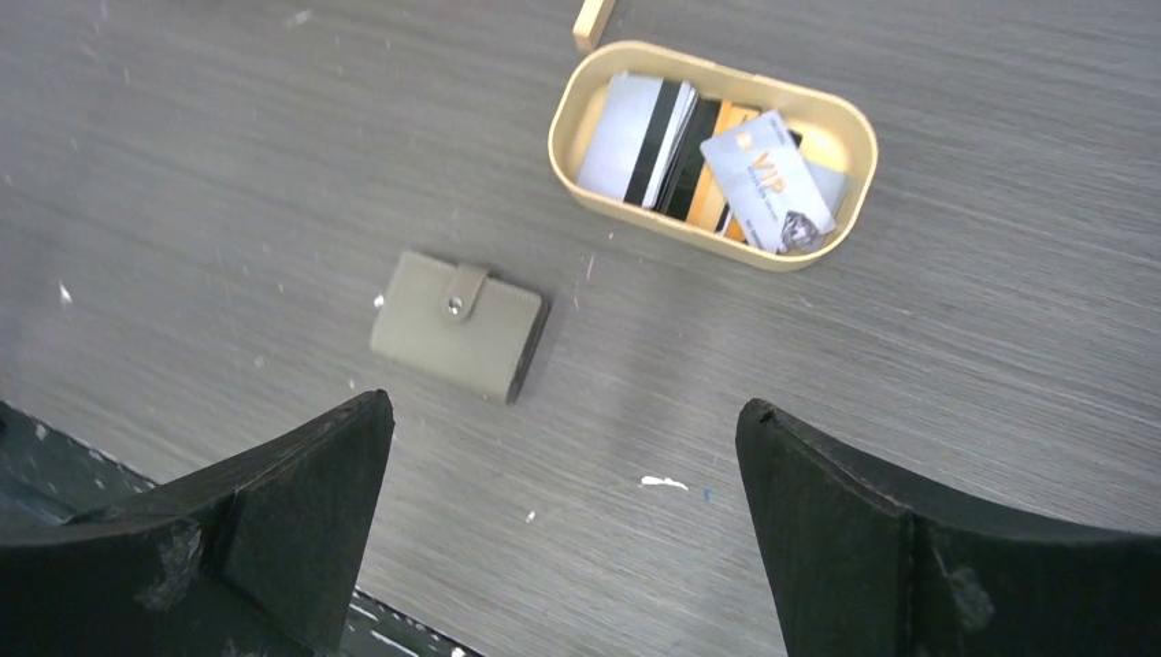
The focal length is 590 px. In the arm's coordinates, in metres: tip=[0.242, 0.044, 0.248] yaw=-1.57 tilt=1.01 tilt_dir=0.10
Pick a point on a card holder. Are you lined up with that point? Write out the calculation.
Card holder: pixel (462, 320)
Going straight down, the gripper lands at: (627, 412)
Gap right in the picture ~ -0.106 m
Gap up in the picture ~ 0.059 m
Picture right, in the arm's axes = (cos(yaw), sin(yaw)) = (cos(-1.57), sin(-1.57)) = (0.001, -1.000)
Picture up, in the arm's axes = (-sin(yaw), cos(yaw)) = (1.000, 0.001)
Move = gap right * picture right + gap up * picture up = -0.106 * (0.001, -1.000) + 0.059 * (1.000, 0.001) = (0.059, 0.106) m
Target = tip + move = (0.242, 0.044) + (0.059, 0.106) = (0.301, 0.150) m
Distance to move = sqrt(0.059**2 + 0.106**2) = 0.121 m
Lined up (within 0.02 m)? 0.121 >= 0.02, so no
